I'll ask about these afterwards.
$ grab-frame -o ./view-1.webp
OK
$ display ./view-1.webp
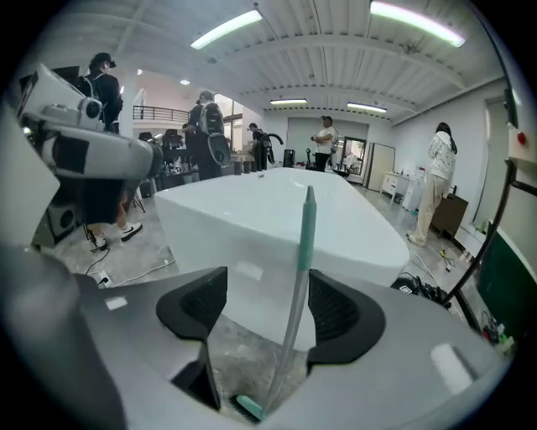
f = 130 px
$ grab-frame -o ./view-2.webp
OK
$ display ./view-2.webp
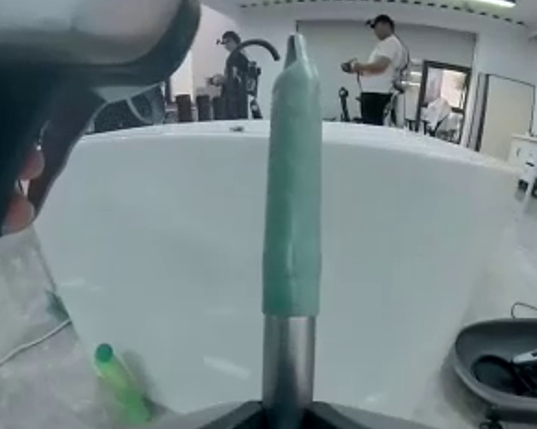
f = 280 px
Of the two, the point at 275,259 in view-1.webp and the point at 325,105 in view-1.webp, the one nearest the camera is the point at 275,259 in view-1.webp.
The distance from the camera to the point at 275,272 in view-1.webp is 22 centimetres.
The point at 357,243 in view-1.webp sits 18 centimetres from the camera.
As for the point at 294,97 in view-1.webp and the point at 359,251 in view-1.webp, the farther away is the point at 294,97 in view-1.webp.
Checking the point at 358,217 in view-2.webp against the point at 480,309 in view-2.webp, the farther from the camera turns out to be the point at 480,309 in view-2.webp.
